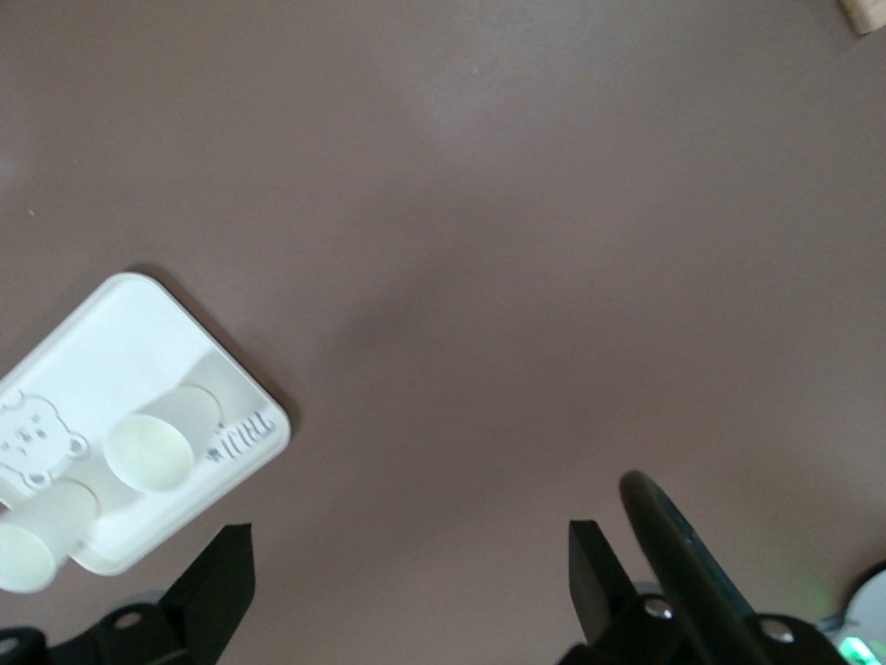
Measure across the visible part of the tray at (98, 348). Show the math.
Real size ≈ 22.2 cm
Opposite edges: (37, 345), (197, 513)
Size in pixels = √((197 − 37)² + (513 − 345)²) = 232 px
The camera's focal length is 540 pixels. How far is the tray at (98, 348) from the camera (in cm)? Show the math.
Depth = focal length × real size / size in pixels = 540 × 22.2 / 232 = 51.7 cm
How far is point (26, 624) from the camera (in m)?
0.622
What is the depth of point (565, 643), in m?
0.612
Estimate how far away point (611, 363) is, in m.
0.497
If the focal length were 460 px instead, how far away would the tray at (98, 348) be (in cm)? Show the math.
Depth = focal length × real size / size in pixels = 460 × 22.2 / 232 = 44.0 cm
